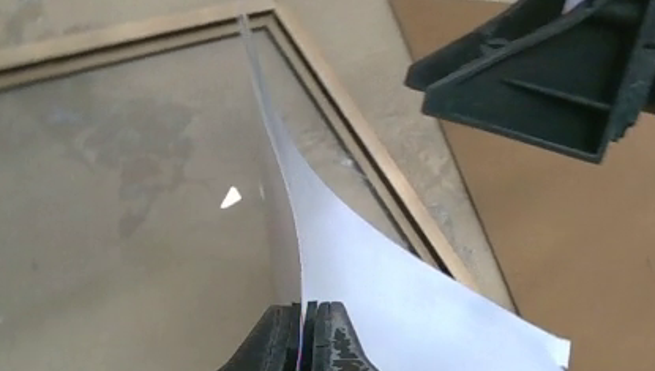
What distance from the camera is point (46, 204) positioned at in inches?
16.58

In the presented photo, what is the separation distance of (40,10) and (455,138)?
13.45 inches

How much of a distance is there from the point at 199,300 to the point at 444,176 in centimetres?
23.8

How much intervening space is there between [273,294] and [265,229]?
47 millimetres

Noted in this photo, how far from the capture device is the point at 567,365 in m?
0.509

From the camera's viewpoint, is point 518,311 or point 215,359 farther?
point 518,311

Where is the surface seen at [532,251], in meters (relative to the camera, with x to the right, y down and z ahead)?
(0.171, 0.055, 0.557)

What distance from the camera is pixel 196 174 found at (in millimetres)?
473

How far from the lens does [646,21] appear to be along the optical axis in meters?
0.270

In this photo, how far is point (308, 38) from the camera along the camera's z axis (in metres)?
0.556

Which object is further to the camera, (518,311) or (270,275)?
(518,311)

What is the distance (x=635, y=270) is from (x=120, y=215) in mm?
441

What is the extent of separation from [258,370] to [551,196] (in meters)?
0.543

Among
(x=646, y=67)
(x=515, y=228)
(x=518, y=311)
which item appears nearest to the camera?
(x=646, y=67)

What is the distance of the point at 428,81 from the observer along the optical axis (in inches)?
15.22

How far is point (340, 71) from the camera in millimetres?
577

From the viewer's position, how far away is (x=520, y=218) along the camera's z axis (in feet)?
1.875

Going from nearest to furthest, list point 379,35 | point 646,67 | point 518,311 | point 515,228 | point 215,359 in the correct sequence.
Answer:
point 646,67
point 215,359
point 518,311
point 515,228
point 379,35

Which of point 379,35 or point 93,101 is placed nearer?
point 93,101

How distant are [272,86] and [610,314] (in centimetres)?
33.6

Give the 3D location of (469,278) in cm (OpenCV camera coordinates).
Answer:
(10.7, 7.0, 50.6)

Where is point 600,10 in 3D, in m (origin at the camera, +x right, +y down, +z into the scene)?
(0.112, -0.071, 0.275)

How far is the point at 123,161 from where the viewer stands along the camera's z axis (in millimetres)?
456
